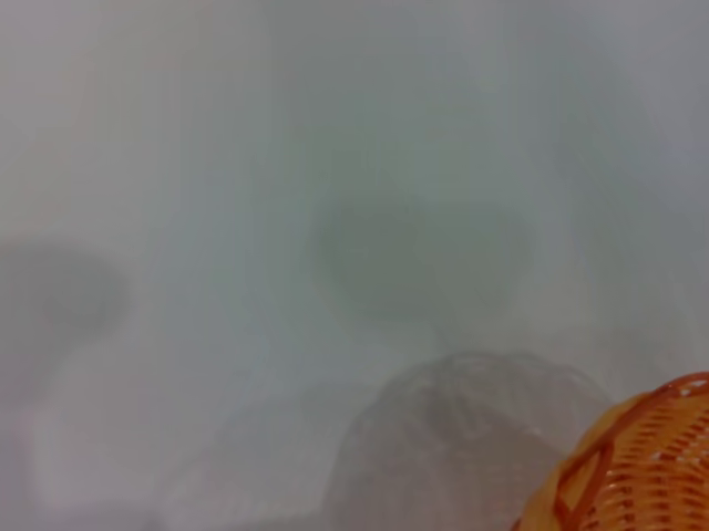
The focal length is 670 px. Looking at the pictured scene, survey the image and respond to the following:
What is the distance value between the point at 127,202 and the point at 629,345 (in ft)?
0.84

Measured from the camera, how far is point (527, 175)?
34.9 cm

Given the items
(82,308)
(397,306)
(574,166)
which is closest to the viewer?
(82,308)

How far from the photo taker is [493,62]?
14.31 inches

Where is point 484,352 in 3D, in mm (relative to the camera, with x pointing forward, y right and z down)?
(295, 60, 37)

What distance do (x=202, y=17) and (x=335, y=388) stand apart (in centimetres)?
15.7

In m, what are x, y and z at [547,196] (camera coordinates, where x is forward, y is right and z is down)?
(0.352, 0.104, -0.038)

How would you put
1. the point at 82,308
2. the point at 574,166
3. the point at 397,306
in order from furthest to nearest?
1. the point at 574,166
2. the point at 397,306
3. the point at 82,308

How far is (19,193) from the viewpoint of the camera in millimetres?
214

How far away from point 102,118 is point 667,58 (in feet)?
1.27

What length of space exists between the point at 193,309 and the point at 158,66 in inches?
3.74

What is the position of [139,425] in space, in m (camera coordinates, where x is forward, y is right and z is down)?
(0.210, -0.064, 0.049)

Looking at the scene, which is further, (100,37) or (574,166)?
(574,166)

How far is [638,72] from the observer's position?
1.432 ft

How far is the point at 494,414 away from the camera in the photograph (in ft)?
0.94

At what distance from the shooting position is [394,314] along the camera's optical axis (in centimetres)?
27.6

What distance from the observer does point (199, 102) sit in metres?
0.26

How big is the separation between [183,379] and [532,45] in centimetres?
28.1

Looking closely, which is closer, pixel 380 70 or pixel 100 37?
pixel 100 37

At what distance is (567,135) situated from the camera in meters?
0.38

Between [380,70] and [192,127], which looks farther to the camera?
[380,70]

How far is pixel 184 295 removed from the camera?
23.1cm

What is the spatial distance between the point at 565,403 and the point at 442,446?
0.08 m
